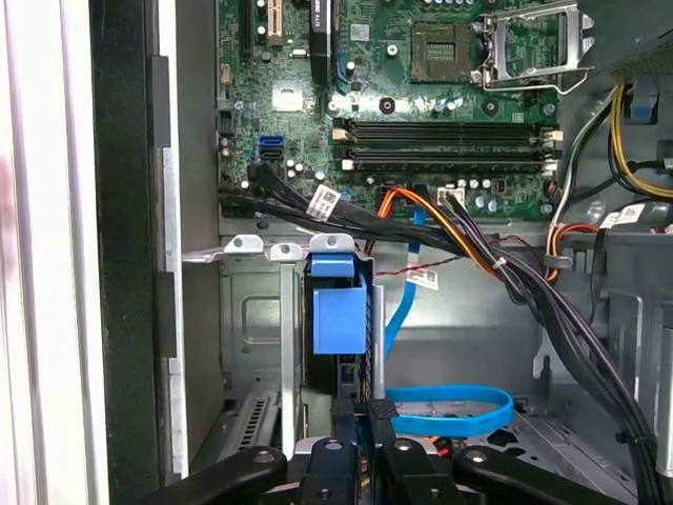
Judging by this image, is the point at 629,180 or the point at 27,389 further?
the point at 27,389

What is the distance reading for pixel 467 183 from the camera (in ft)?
0.983

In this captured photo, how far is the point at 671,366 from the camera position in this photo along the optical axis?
6.53 inches

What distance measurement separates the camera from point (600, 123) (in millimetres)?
294

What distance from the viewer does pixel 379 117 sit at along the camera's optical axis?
300 mm

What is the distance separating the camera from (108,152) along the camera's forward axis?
0.142 m

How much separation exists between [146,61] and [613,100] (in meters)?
0.300

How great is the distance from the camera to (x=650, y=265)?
21.9cm

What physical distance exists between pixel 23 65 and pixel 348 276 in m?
0.317

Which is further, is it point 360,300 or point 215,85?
point 215,85

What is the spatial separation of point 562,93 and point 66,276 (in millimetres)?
386

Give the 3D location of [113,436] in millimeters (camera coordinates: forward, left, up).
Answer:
(148, 79, -64)

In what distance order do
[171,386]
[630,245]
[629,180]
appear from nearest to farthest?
[171,386]
[630,245]
[629,180]

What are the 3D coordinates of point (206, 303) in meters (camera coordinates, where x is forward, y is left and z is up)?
(0.270, 0.082, -0.030)

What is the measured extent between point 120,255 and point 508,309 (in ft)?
0.933

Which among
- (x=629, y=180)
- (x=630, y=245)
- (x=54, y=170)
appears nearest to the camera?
(x=630, y=245)

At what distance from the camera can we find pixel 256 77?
295 mm

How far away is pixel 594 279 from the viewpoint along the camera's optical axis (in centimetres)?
24.3

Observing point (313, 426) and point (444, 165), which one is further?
point (444, 165)

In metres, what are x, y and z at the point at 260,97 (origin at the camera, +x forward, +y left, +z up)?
(0.295, 0.052, 0.114)

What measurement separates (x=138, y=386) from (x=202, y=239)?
11.8cm

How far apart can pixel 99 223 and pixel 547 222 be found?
0.968ft

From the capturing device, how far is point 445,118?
0.301m
